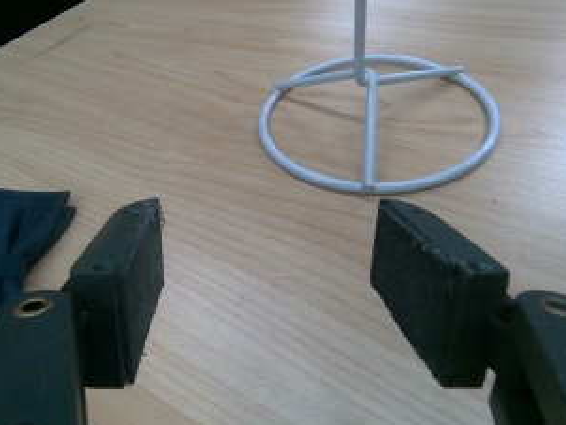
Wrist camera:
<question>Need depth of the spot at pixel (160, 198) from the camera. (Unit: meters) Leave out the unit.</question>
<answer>0.225</answer>
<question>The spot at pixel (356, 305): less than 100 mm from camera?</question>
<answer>no</answer>
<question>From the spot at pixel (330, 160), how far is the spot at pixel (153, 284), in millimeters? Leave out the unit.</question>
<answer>161</answer>
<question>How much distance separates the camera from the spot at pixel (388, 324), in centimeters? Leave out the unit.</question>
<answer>16.6</answer>
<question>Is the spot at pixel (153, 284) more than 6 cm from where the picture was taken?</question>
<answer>yes</answer>
